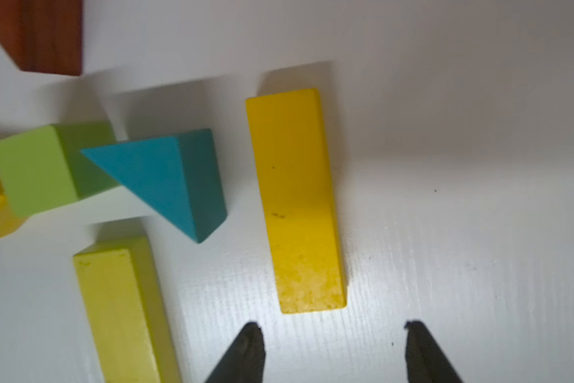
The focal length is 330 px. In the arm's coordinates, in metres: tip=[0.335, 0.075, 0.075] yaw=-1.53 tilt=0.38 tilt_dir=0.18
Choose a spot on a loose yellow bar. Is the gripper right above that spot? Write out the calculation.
Loose yellow bar: at (298, 197)
Where the gripper would land: (337, 266)
Gap right in the picture ≈ -0.018 m
Gap up in the picture ≈ 0.029 m
Picture right, in the arm's axes = (cos(yaw), sin(yaw)) = (cos(-1.53), sin(-1.53)) = (0.041, -0.999)
Picture up, in the arm's axes = (-sin(yaw), cos(yaw)) = (0.999, 0.041)
Move = gap right · picture right + gap up · picture up = -0.018 · (0.041, -0.999) + 0.029 · (0.999, 0.041) = (0.028, 0.019) m
New position = tip + move = (0.335, 0.075) + (0.028, 0.019) = (0.363, 0.094) m
Length of the move = √(0.028² + 0.019²) = 0.034 m
Lined up (within 0.02 m)? 0.034 ≥ 0.02, so no
